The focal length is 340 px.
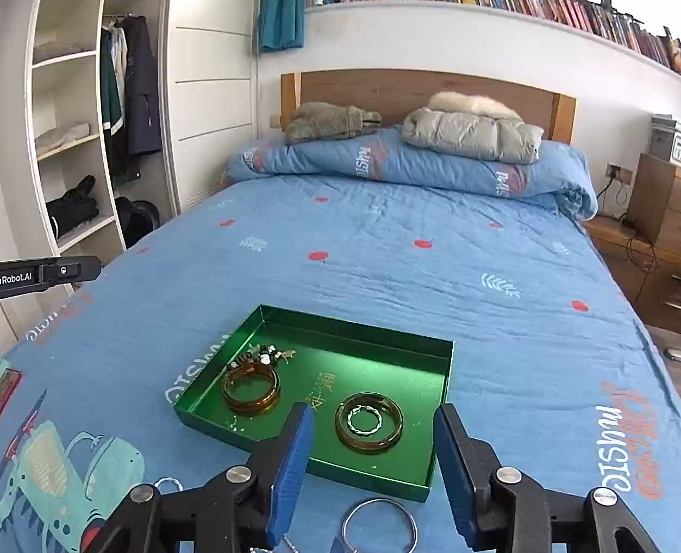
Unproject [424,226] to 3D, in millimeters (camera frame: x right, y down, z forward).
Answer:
(224, -138, 881)

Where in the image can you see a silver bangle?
(380,530)

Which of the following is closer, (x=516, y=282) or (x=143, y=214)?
(x=516, y=282)

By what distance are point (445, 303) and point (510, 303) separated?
13.1 centimetres

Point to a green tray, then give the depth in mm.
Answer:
[365,357], 445 mm

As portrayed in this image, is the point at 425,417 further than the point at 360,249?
No

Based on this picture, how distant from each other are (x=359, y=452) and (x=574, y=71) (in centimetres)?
190.4

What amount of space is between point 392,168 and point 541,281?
777 mm

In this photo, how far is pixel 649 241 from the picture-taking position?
109.8 centimetres

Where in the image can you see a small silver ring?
[363,420]

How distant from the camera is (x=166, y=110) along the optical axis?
1.264 metres

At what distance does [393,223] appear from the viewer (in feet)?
2.943

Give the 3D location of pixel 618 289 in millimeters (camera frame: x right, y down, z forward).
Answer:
(711, 6, 645)

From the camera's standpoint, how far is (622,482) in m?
0.228

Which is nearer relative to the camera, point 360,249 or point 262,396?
point 262,396

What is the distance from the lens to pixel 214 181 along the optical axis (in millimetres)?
1702

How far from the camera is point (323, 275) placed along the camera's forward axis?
0.654m

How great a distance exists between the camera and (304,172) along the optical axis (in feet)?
4.573

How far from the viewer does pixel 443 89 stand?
1.440m

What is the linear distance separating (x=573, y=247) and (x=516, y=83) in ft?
3.245
